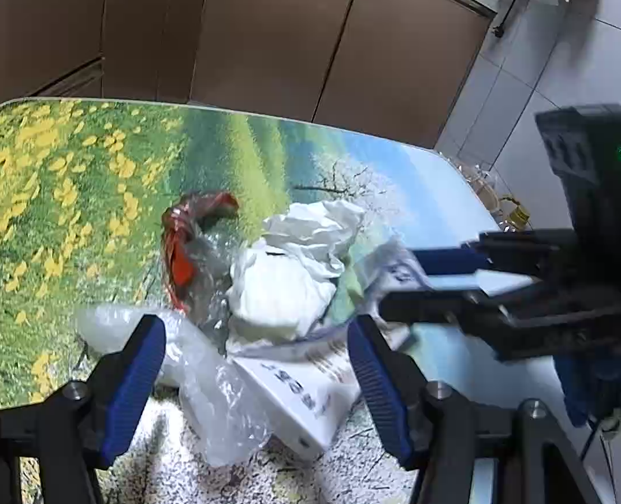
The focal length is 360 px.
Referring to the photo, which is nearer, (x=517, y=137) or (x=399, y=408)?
(x=399, y=408)

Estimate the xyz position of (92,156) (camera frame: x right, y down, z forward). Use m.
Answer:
(-0.183, -0.080, 0.252)

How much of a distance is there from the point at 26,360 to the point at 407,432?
0.581ft

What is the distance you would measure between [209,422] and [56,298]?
12.1 centimetres

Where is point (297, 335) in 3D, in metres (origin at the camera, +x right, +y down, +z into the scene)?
(-0.006, 0.043, 0.179)

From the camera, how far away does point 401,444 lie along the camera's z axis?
0.072m

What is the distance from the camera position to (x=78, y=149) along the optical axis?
25.2cm

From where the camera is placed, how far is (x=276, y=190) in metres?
0.296

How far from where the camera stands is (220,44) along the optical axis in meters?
0.999

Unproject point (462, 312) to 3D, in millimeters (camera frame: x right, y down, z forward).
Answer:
(72, 29, 154)

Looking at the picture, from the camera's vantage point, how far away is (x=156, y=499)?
4.67 inches

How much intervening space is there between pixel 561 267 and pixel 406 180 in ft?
0.762

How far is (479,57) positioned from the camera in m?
0.961

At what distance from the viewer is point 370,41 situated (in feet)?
3.213

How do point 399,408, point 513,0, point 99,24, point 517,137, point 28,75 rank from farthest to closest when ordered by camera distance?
point 517,137 > point 513,0 > point 99,24 > point 28,75 > point 399,408

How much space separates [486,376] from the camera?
0.753 feet

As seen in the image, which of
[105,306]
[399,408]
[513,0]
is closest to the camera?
[399,408]

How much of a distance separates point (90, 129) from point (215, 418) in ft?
0.957

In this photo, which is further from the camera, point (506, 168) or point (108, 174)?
point (506, 168)

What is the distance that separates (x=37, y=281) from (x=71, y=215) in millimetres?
61

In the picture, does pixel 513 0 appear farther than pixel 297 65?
No

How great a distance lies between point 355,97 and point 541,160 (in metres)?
0.643

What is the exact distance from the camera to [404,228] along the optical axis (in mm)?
319
